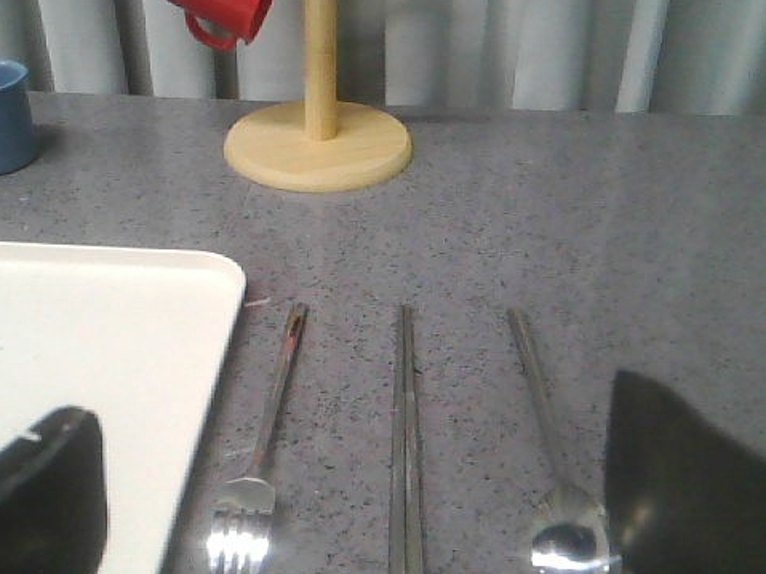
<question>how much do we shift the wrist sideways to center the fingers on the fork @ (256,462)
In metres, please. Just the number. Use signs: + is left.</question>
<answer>0.044</answer>
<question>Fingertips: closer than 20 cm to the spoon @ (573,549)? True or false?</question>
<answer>False.</answer>
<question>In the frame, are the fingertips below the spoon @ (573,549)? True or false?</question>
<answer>False.</answer>
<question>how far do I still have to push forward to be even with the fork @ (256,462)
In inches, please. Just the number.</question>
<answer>7.8</answer>
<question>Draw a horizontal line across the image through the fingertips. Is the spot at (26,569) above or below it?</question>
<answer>Below.</answer>
